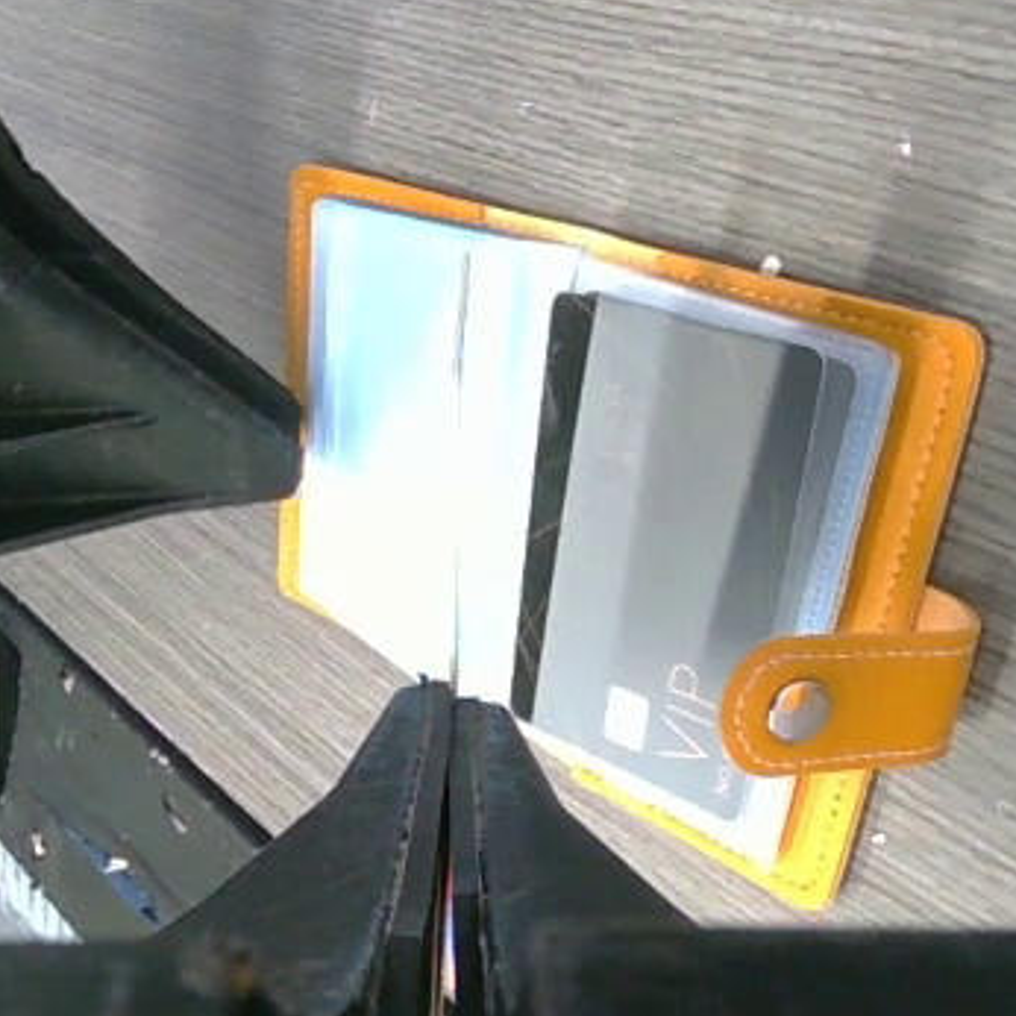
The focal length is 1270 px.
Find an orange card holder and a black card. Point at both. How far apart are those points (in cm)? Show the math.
Orange card holder: pixel (841, 703), depth ≈ 17.7 cm
Black card: pixel (694, 409), depth ≈ 21.3 cm
Offset across the image ≈ 4.8 cm
Depth offset = 21.3 − 17.7 = 3.6 cm
Straight-line distance = √(offset across the image² + depth offset²) = √(4.8² + 3.6²) = 6.0 cm
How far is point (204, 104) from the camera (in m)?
0.31
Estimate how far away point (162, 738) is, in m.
0.39
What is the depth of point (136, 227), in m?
0.34
